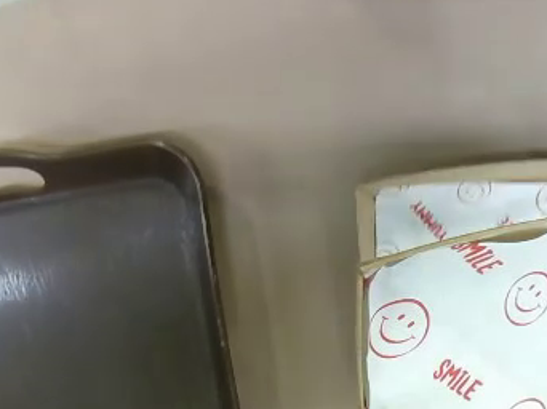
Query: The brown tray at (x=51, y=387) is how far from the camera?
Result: ~34.1 cm
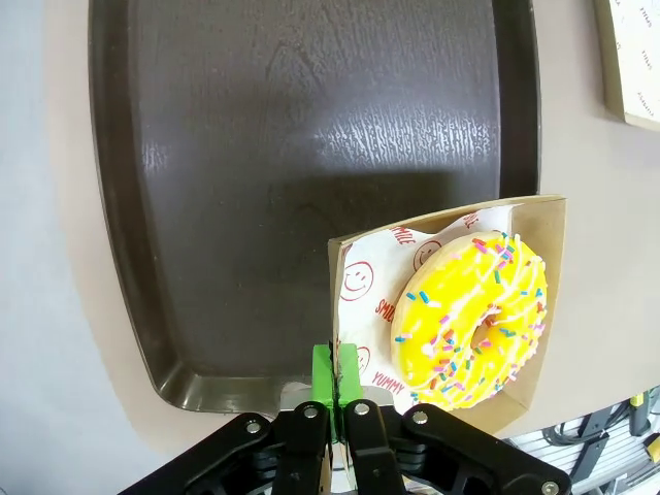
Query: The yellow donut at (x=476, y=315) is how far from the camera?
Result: ~16.0 cm
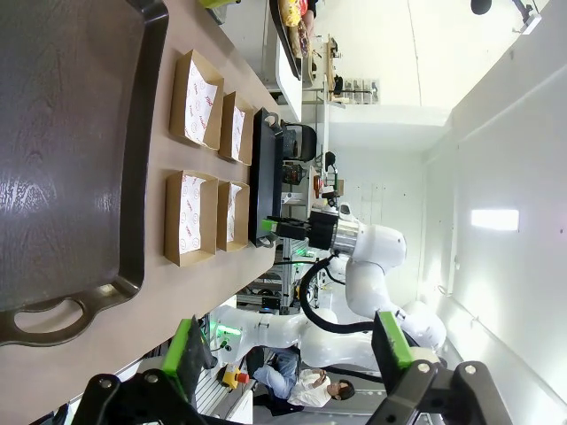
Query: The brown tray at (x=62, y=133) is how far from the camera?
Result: ~25.2 cm
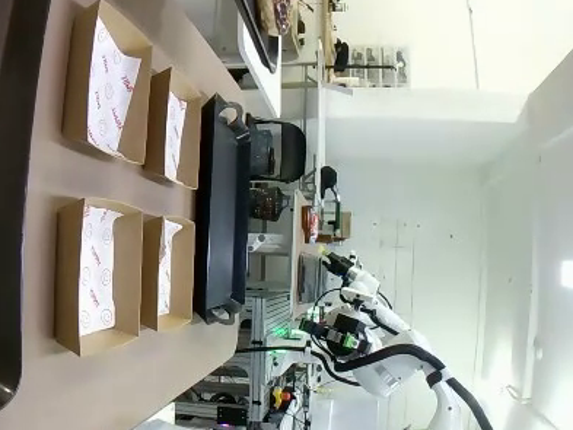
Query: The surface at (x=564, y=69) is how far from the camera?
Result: ~350.1 cm
